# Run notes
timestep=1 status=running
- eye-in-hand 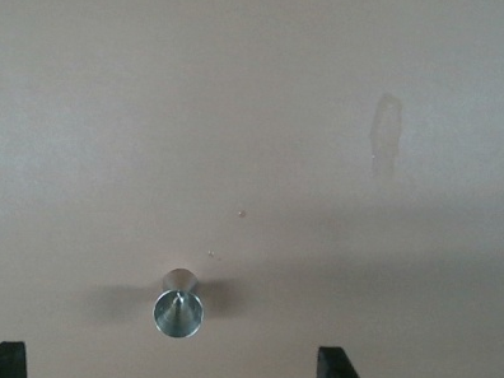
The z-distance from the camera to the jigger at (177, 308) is 48.7 centimetres.
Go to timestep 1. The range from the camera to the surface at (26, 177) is 55.7 centimetres.
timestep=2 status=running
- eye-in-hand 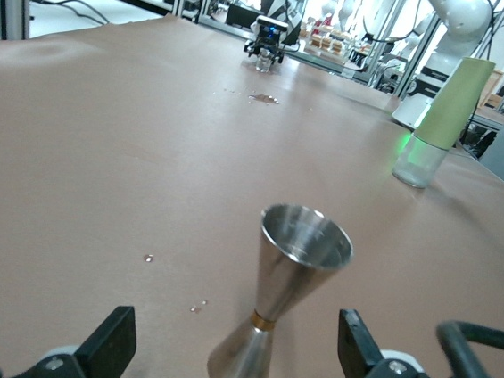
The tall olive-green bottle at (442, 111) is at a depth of 59.6 centimetres.
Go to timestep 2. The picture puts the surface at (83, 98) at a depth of 51.9 centimetres.
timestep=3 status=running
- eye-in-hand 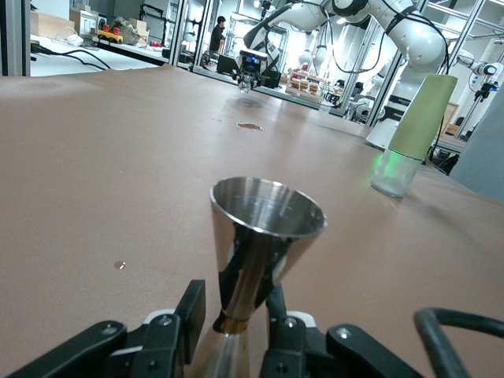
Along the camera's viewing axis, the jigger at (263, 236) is 11.5 centimetres out.
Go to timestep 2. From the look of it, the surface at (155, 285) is 26.4 centimetres from the camera.
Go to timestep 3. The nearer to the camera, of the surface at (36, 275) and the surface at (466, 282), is the surface at (36, 275).
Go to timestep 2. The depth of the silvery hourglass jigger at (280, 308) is 18.1 centimetres.
